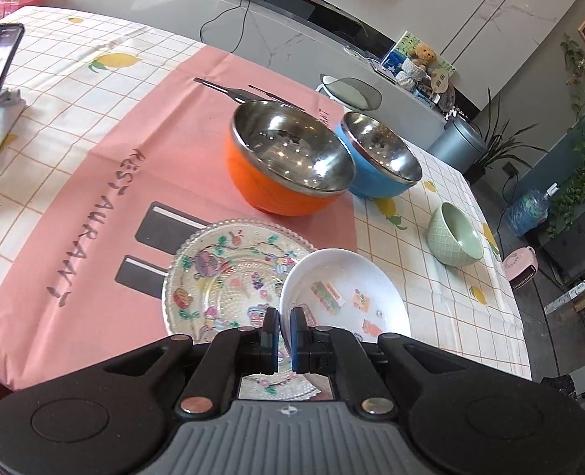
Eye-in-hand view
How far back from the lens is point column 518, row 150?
About 172 cm.

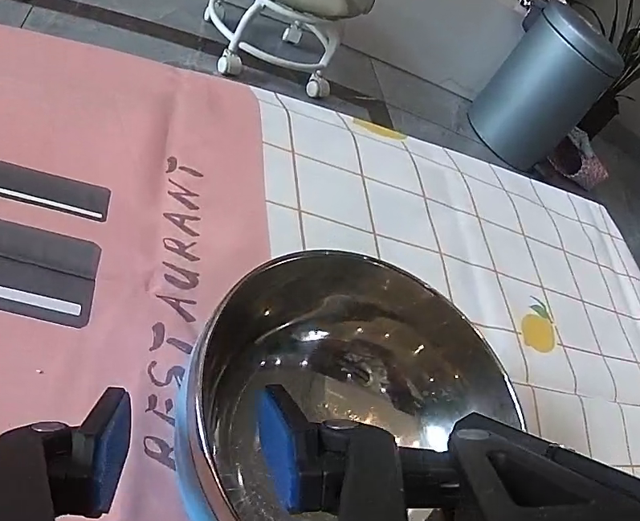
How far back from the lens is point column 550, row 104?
About 131 cm.

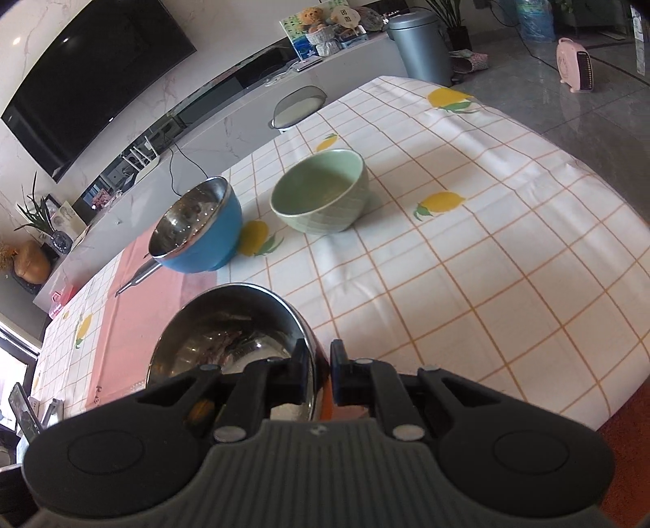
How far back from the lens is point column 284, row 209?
About 28 cm.

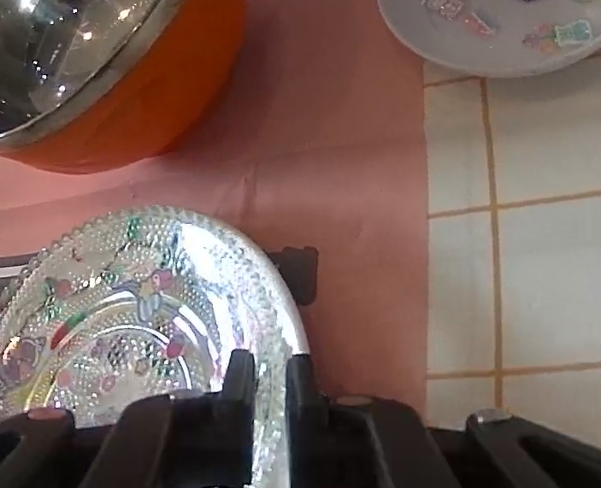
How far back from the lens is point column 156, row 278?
About 19 cm.

